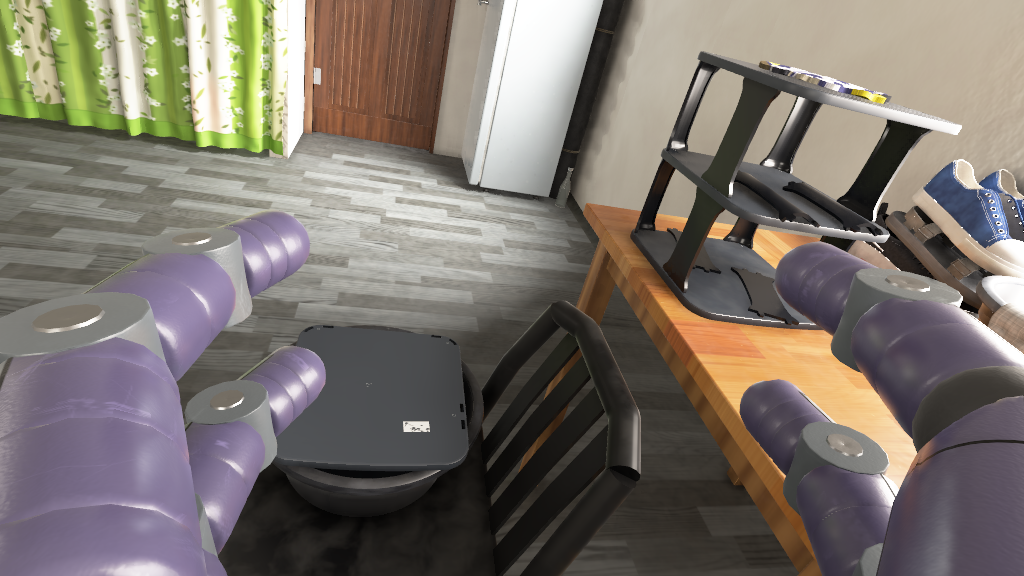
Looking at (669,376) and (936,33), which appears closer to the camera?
(936,33)

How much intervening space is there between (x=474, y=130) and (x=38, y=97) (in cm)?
204.0

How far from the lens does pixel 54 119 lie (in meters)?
2.424

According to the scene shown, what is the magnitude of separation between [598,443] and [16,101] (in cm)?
310.6

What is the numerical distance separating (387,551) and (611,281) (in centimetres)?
60.4

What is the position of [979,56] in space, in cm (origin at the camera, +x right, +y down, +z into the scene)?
(95.2, -47.1, 104.6)

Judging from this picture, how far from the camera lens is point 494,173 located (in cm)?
291.6

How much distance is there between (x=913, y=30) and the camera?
118.5 cm

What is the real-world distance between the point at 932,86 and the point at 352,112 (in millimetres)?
2852

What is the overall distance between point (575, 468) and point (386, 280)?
149.6 centimetres

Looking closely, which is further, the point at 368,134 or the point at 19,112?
the point at 368,134

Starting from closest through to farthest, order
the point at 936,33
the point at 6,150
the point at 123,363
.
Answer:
the point at 123,363 → the point at 936,33 → the point at 6,150

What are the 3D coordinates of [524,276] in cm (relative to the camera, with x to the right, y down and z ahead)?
(5.5, -5.0, 224.7)

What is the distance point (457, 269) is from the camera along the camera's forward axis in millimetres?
2168

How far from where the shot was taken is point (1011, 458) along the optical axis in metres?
0.059

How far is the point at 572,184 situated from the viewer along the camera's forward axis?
3.207 m

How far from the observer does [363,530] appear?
2.230ft

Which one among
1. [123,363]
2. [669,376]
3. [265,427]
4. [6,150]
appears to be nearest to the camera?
[123,363]

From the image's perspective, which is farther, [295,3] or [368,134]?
[368,134]

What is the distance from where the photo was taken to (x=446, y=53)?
3051mm

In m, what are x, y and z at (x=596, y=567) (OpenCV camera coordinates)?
(0.193, 0.637, 1.171)

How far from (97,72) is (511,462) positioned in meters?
2.753

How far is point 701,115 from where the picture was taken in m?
1.956
